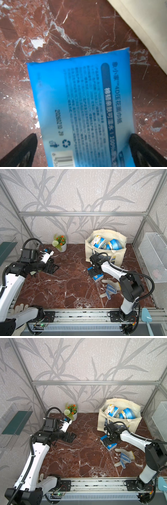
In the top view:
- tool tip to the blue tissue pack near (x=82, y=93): 4.6 centimetres
